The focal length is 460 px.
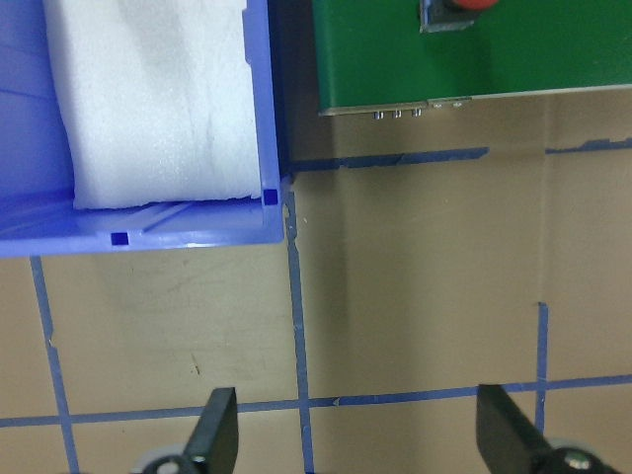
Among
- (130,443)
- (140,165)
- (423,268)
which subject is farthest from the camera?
(130,443)

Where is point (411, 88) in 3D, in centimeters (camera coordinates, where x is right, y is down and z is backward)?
(6.7, -10.9, -33.2)

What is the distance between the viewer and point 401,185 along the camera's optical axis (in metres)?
0.420

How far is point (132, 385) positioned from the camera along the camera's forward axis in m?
0.455

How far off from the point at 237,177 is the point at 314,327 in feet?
0.541

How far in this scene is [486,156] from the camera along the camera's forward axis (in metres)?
0.417

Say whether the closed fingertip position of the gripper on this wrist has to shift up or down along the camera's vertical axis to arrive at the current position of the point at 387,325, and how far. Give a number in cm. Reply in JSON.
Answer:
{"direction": "down", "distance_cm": 2.7}

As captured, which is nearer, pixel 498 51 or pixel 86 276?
pixel 498 51

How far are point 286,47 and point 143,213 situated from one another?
0.185 metres

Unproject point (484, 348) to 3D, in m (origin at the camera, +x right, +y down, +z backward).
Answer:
(0.165, 0.109, -0.455)

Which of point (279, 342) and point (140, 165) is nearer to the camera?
point (140, 165)

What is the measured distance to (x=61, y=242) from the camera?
28.5 centimetres

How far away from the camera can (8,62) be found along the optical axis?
318mm

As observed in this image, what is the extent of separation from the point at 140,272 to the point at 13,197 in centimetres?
13.6

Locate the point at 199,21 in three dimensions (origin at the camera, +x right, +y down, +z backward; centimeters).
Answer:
(-9.3, -17.1, -35.9)

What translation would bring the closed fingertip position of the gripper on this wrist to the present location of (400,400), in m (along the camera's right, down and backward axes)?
(0.070, 0.107, -0.304)

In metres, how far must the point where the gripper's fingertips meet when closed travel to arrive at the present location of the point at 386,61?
0.253

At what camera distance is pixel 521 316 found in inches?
17.69

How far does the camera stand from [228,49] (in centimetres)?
36.3

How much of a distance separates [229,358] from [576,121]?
1.289ft

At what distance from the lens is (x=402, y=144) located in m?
0.413

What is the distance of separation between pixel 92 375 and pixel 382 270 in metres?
0.304

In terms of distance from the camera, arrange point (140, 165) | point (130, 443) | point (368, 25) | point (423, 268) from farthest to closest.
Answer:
point (130, 443)
point (423, 268)
point (140, 165)
point (368, 25)

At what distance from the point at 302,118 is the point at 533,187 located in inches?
8.74

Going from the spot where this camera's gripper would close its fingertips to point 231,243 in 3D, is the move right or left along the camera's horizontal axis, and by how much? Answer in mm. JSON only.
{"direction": "left", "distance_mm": 66}

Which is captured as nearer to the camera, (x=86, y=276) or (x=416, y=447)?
(x=86, y=276)

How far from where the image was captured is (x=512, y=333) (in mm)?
453
